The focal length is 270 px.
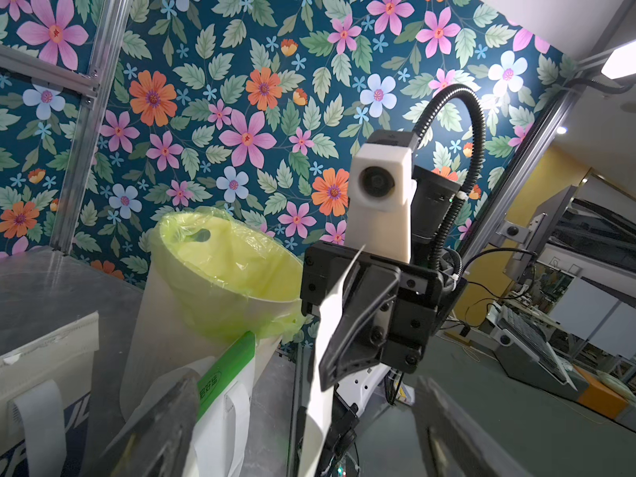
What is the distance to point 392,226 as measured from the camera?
0.597ft

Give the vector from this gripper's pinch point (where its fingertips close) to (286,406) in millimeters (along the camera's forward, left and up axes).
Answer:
(522, 71, -315)

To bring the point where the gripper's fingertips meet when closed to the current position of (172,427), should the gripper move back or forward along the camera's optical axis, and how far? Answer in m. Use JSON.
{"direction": "back", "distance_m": 0.021}

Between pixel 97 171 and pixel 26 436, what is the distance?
2.191 ft

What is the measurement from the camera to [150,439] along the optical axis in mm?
65

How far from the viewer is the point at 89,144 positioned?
2.134 feet

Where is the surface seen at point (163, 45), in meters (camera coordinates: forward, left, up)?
(0.614, 0.360, 0.422)

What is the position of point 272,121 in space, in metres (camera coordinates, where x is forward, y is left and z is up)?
(0.662, 0.115, 0.271)

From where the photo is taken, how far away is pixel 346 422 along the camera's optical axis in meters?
0.423

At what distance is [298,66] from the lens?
632 millimetres

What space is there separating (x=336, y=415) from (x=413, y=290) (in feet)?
0.444

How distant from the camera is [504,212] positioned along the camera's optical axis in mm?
712

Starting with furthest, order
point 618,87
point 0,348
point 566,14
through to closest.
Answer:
point 566,14, point 618,87, point 0,348

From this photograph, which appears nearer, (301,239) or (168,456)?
(168,456)

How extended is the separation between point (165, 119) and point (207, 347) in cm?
56.0

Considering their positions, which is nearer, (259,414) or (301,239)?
(259,414)

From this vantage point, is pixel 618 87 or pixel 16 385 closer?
pixel 16 385

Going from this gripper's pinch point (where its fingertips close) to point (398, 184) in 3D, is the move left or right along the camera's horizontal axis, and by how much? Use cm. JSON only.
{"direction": "right", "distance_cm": 4.9}

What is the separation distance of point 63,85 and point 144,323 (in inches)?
20.47

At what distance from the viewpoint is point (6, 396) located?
187 mm

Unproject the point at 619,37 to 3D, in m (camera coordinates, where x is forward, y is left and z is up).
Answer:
(0.656, -0.708, 0.442)

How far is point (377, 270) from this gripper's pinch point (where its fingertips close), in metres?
0.100

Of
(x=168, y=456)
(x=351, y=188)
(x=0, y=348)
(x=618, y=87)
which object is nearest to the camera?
(x=168, y=456)

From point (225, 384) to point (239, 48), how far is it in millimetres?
661

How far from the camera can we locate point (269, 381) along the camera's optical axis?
0.658 meters

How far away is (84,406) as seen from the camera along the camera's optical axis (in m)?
0.259

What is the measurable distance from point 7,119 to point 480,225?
1061 mm
